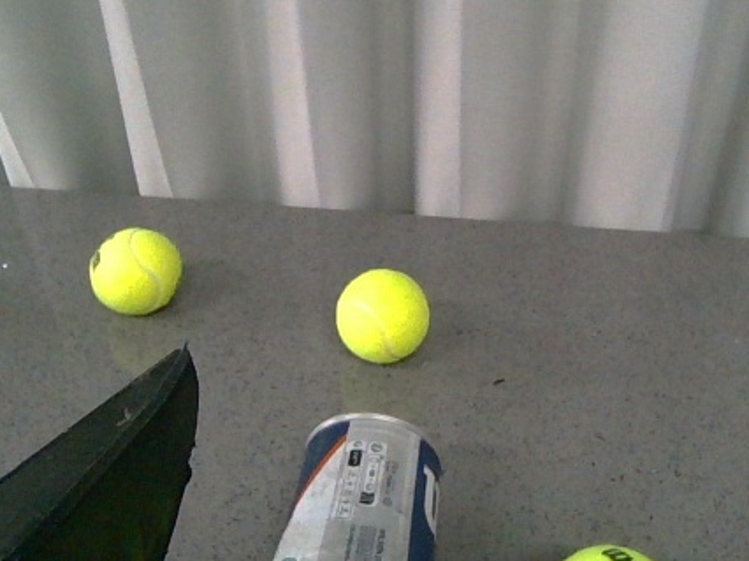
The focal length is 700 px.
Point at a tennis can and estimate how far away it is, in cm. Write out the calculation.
Location: (354, 526)
Opposite edges: (288, 519), (437, 533)
Span in the image = sqrt((437 - 288)**2 + (533 - 519)**2) = 150 px
Physical span ~ 7.3 cm
Distance from the camera = focal length * physical span / span in the image = 700 * 7.3 / 150 = 34.1 cm
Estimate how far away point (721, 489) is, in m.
0.42
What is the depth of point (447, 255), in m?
0.65
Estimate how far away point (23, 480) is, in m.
0.07
